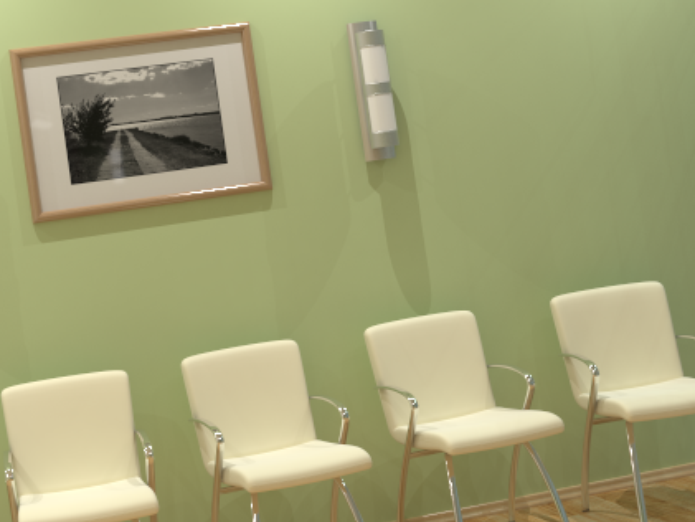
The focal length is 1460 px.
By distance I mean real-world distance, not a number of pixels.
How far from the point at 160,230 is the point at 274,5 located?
105cm

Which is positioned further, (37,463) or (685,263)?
(685,263)

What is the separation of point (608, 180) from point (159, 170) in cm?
199

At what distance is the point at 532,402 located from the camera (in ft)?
21.1

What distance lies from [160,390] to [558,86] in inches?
85.1

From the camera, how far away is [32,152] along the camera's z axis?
5.69 metres

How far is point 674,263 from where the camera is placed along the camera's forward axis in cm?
664

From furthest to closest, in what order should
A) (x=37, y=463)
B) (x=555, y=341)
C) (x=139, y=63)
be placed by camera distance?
(x=555, y=341) → (x=139, y=63) → (x=37, y=463)

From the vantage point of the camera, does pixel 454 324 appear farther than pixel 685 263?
No

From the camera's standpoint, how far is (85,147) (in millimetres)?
5776

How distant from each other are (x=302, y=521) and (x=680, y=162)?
2.28 meters

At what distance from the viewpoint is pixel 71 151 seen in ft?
18.9

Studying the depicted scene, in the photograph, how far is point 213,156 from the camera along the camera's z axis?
234 inches

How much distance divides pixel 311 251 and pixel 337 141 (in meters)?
0.47

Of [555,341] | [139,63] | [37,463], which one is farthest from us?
[555,341]

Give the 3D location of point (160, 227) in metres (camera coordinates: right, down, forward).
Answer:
(-0.75, -0.13, 5.89)

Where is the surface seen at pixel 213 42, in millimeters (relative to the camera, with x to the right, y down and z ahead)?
(-544, -894, 5939)

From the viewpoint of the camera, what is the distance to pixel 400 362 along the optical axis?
19.7 feet

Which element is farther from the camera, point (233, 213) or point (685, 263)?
point (685, 263)

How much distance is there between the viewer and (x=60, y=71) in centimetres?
574

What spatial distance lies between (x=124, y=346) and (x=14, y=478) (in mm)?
846

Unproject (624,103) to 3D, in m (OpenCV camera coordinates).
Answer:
(1.20, -0.69, 6.55)

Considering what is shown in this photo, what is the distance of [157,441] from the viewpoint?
590 cm
